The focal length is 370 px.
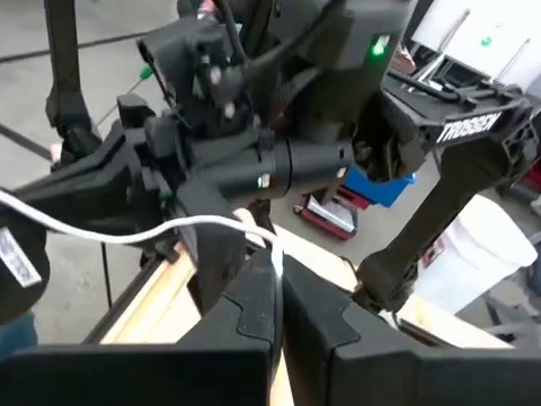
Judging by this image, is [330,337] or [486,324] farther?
[486,324]

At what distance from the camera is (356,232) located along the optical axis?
93.29 inches

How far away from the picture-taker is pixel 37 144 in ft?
5.858

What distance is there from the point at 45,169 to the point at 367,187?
1.635 m

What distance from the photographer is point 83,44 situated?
2.859m

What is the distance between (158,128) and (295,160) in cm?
8.2

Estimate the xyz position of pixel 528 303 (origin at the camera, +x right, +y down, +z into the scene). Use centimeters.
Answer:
(139.8, 55.1, 209.2)

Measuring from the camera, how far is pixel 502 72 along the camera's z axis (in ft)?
13.203

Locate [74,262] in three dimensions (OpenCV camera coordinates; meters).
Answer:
(-0.771, 0.233, 1.372)

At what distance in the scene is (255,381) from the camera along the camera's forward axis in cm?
3.5

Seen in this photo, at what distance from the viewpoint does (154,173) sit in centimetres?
18.7

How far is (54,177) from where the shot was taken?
0.598 ft

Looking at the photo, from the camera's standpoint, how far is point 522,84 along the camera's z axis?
405.3cm

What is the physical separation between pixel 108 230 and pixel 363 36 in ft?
0.541

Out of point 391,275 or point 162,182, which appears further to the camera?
point 391,275

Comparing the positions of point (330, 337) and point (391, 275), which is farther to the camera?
point (391, 275)

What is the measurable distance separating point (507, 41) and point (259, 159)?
464.3 cm

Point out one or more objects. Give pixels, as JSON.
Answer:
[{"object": "white cord", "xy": [276, 258]}]
